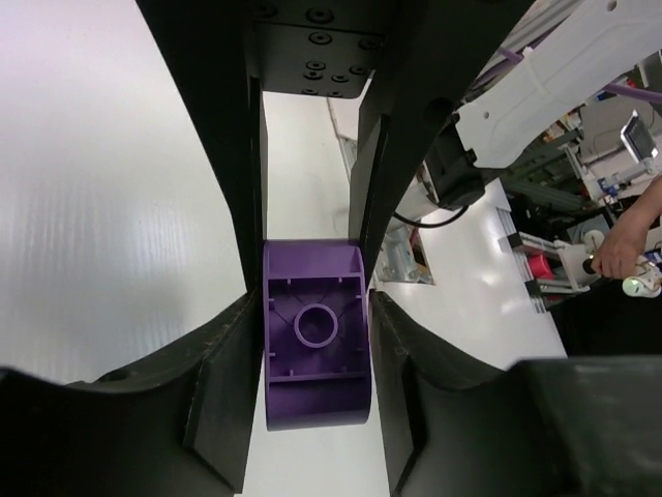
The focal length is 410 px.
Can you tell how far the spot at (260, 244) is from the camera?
It's 13.7 centimeters away.
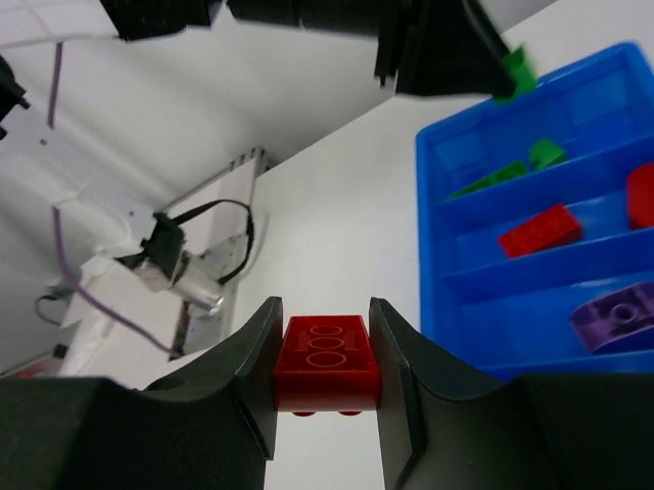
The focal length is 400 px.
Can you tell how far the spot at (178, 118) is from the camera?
It's 79.5 centimeters away.
